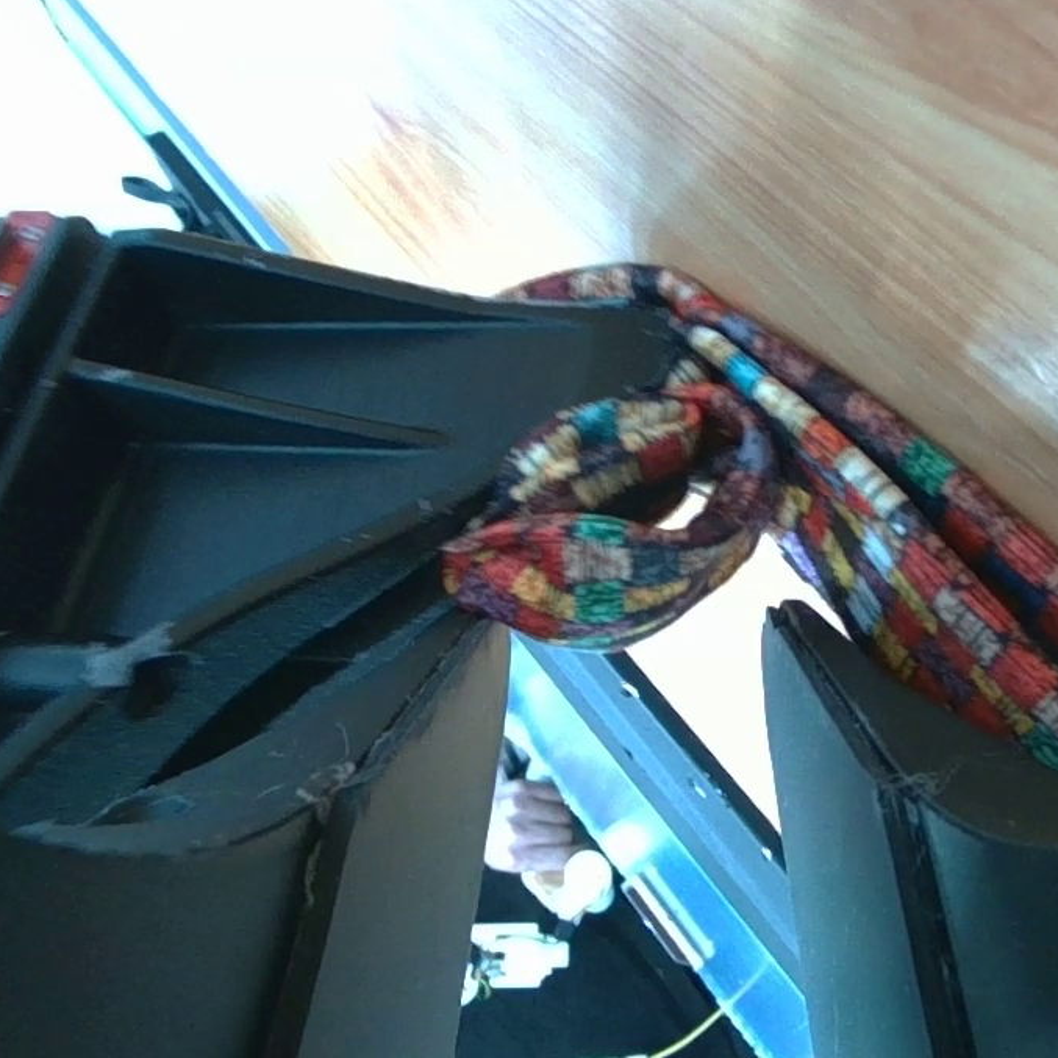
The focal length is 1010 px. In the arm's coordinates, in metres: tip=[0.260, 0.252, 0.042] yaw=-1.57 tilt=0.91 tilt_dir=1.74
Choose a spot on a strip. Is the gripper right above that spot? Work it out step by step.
Strip: at (960, 564)
Going straight down, the gripper lands at: (783, 497)
Gap right in the image ≈ 0.032 m
Gap up in the image ≈ 0.033 m, after correcting for the viewing angle (in raw pixels, the point is below the landing spot)
Image right, in the arm's axes = (cos(yaw), sin(yaw)) = (cos(-1.57), sin(-1.57)) = (0.001, -1.000)
Image up, in the arm's axes = (-sin(yaw), cos(yaw)) = (1.000, 0.001)
Move = gap right · image right + gap up · image up = 0.032 · (0.001, -1.000) + 0.033 · (1.000, 0.001) = (0.033, -0.032) m
New position = tip + move = (0.260, 0.252) + (0.033, -0.032) = (0.293, 0.220) m
Distance to move = √(0.033² + (-0.032)²) = 0.046 m
Lined up (within 0.02 m)? 0.046 ≥ 0.02, so no
